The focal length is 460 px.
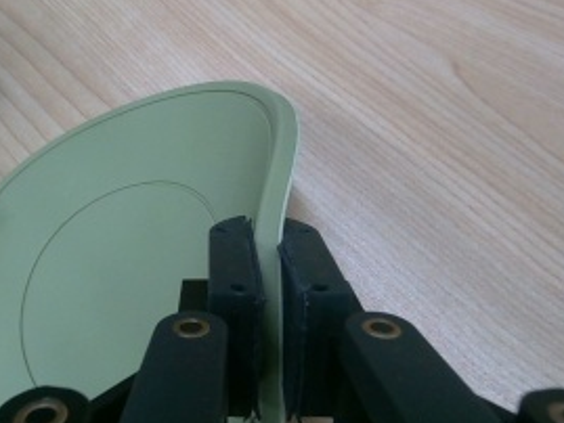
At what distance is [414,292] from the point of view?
0.507 ft

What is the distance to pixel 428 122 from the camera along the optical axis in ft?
0.58

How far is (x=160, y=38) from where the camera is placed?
0.673ft

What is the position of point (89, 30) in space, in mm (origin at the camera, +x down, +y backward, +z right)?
(-88, -213, -94)

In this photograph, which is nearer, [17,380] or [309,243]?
[309,243]

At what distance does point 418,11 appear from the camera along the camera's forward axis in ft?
0.64

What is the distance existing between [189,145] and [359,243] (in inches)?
2.74

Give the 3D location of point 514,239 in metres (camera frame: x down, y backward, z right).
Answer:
(0.009, -0.158, 0.074)

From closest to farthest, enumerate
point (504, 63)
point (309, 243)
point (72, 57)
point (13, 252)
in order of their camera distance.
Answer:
1. point (309, 243)
2. point (13, 252)
3. point (504, 63)
4. point (72, 57)

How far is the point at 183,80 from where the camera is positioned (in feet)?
0.64

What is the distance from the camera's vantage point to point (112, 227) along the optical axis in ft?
0.52

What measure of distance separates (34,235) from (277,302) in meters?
0.12

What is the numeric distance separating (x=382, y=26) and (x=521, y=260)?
0.344ft

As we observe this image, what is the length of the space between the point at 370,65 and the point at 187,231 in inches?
3.89

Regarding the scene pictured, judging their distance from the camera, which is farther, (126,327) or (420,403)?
(126,327)

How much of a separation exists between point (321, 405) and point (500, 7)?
0.17 meters

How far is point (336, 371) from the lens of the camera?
0.08 m

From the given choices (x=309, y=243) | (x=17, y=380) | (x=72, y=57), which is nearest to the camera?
(x=309, y=243)

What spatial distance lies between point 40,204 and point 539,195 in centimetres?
17.7

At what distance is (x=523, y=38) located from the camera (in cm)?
18.4

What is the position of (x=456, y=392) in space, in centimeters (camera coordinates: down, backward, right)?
(2.3, -5.9, 2.1)

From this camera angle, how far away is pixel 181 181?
160mm
